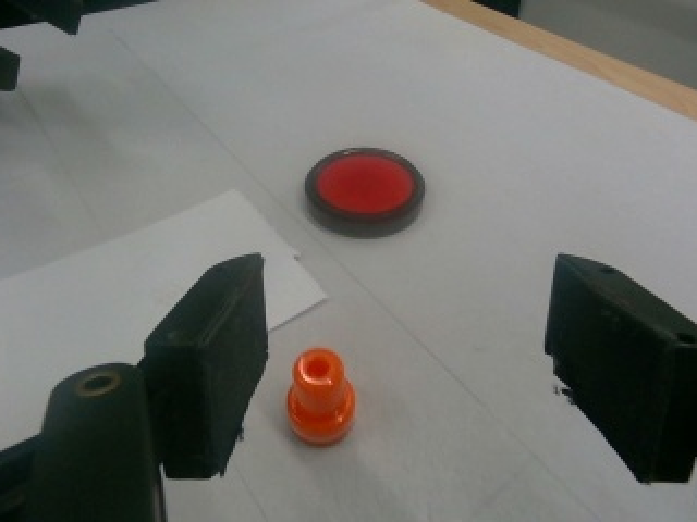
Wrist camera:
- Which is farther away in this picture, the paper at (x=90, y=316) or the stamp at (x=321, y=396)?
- the paper
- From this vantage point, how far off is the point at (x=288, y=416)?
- The point at (x=288, y=416) sits about 179 millimetres away.
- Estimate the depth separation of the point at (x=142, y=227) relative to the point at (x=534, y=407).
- My estimate is 77 millimetres.
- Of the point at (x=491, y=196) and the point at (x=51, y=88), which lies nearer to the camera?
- The point at (x=491, y=196), I think.
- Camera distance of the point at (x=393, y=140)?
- 326 millimetres.
